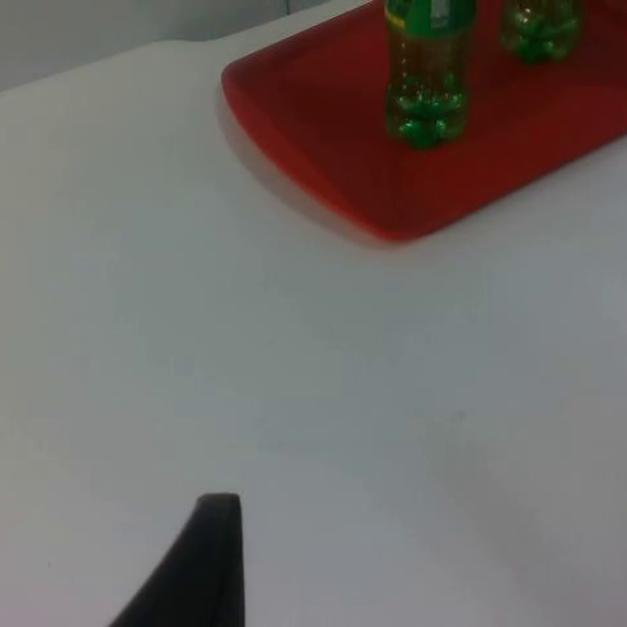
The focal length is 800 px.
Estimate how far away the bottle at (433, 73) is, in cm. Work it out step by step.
Real size: about 5.2 cm
Edges: (389, 73), (464, 73)
Apparent size = 464 - 389 = 75 px
Distance from the camera = focal length * real size / apparent size = 800 * 5.2 / 75 = 55.5 cm
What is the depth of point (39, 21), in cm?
68.9
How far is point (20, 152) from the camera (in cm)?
66.2
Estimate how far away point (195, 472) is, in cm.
45.3
